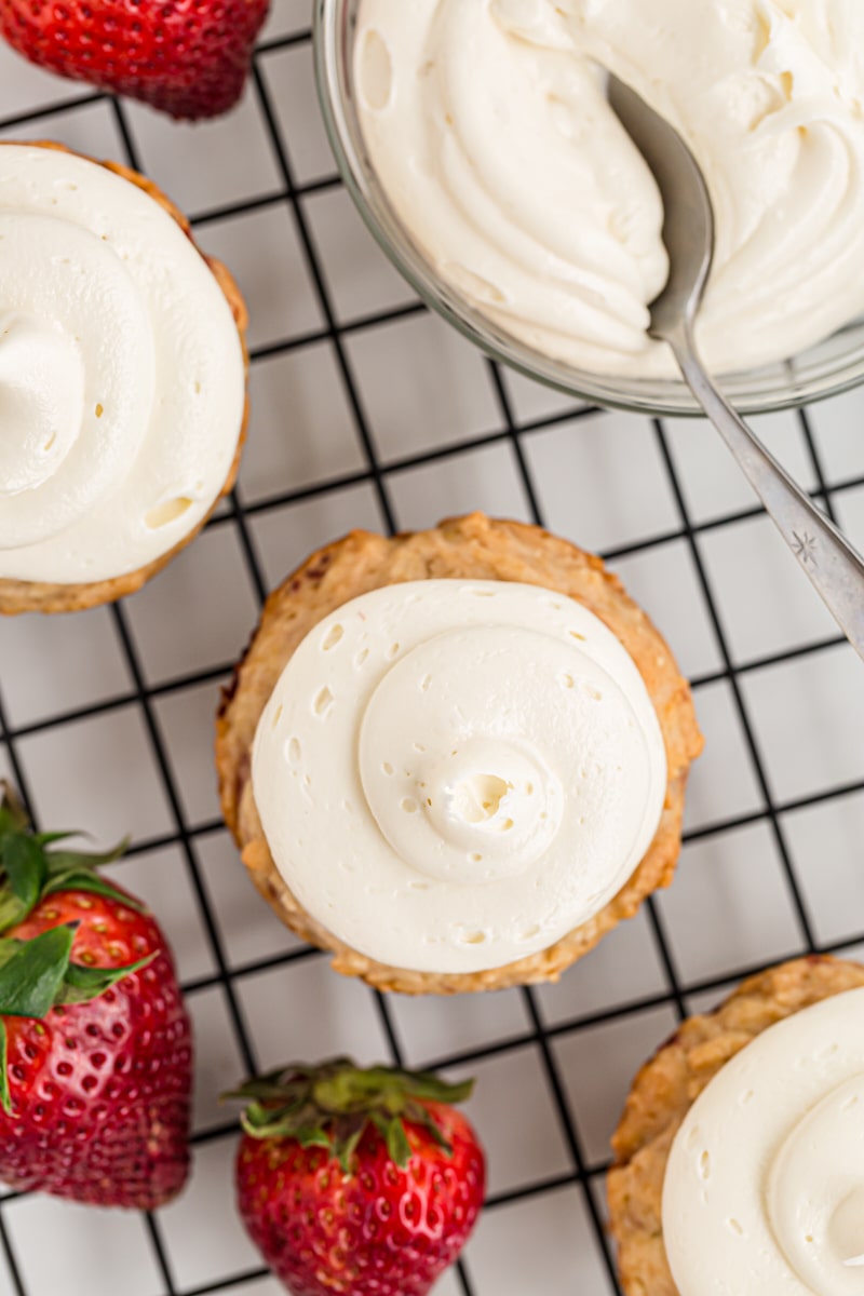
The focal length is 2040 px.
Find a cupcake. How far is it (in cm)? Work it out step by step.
Position in the image: (454, 754)
Edges: (228, 817), (687, 692)
Apparent size = sqrt((687 - 228)^2 + (817 - 692)^2) = 476 px
Real size ≈ 6.7 cm
Depth = focal length * real size / apparent size = 2040 * 6.7 / 476 = 28.7 cm
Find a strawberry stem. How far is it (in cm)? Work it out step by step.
Position in the image: (345, 1107)
Edges: (223, 1096), (463, 1099)
Apparent size = sqrt((463 - 223)^2 + (1099 - 1096)^2) = 240 px
Real size ≈ 3.7 cm
Depth = focal length * real size / apparent size = 2040 * 3.7 / 240 = 31.4 cm
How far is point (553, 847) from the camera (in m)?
0.286
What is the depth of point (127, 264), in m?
0.289
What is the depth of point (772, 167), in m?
0.285
